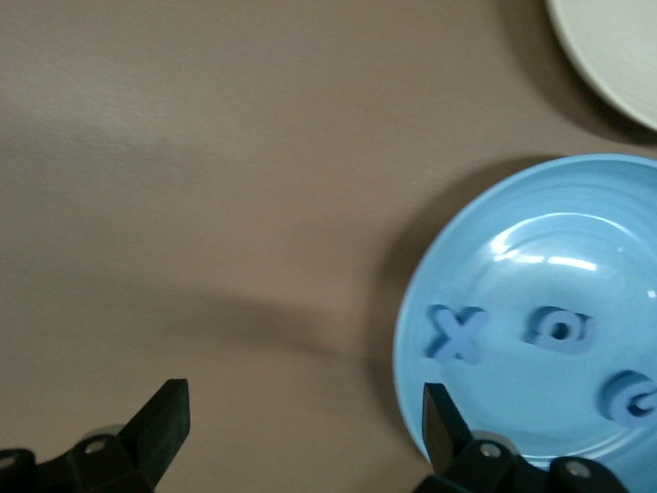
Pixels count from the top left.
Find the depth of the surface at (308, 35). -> Approximately 7.8 inches
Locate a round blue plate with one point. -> (534, 221)
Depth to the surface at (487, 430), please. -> Approximately 9.0 inches
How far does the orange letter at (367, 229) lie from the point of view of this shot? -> No orange letter in this image
